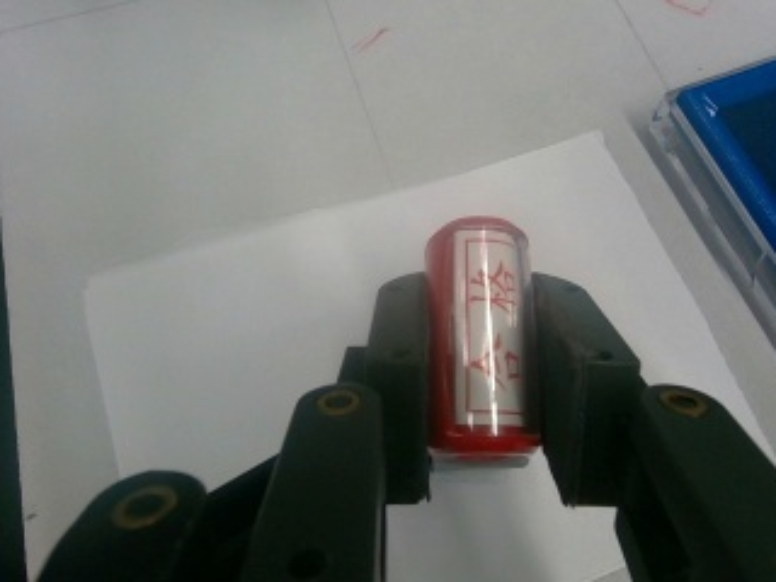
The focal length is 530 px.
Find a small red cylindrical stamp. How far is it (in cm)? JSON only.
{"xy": [476, 253], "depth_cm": 9.7}
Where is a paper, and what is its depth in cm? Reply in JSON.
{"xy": [226, 321], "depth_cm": 13.5}
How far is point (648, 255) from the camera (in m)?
0.14
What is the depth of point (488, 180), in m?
0.15
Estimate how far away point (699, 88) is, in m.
0.14
